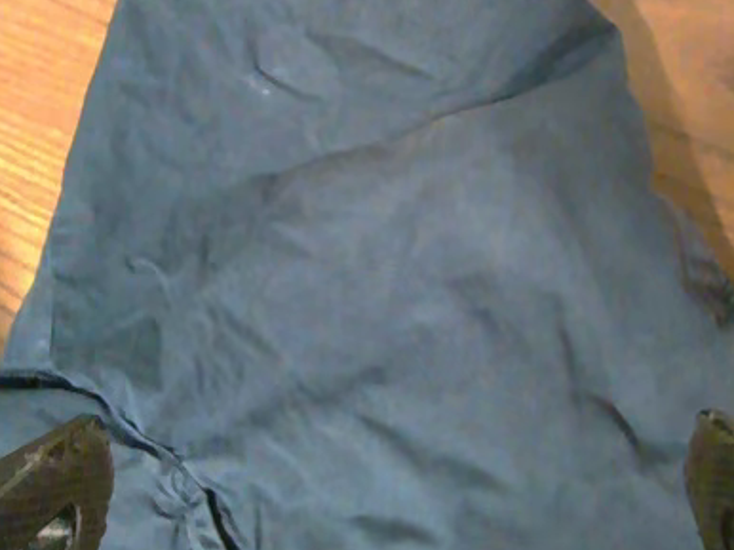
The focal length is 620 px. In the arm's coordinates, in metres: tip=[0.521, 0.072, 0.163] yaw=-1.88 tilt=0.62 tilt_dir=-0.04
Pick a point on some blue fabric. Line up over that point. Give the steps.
Blue fabric: at (388, 316)
Where the gripper would land: (470, 387)
Error right in the image ≈ -0.035 m
Error up in the image ≈ 0.030 m
Image right, in the arm's axes = (cos(yaw), sin(yaw)) = (cos(-1.88), sin(-1.88)) = (-0.304, -0.953)
Image up, in the arm's axes = (-sin(yaw), cos(yaw)) = (0.953, -0.304)
Move = error right × image right + error up × image up = -0.035 × (-0.304, -0.953) + 0.030 × (0.953, -0.304) = (0.039, 0.024) m
Target = tip + move = (0.521, 0.072) + (0.039, 0.024) = (0.560, 0.096) m
Distance to move = √(0.039² + 0.024²) = 0.046 m
Already lined up (within 0.02 m)? 0.046 ≥ 0.02, so no
